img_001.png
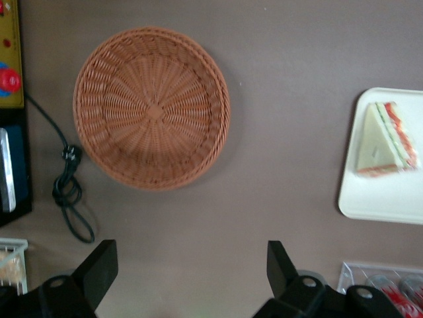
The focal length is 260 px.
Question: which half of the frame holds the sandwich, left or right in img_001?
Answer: right

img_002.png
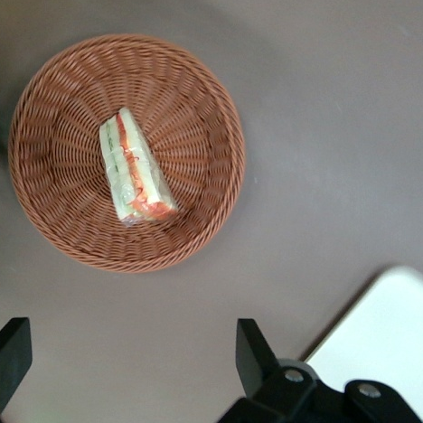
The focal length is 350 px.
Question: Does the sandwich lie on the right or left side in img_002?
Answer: left

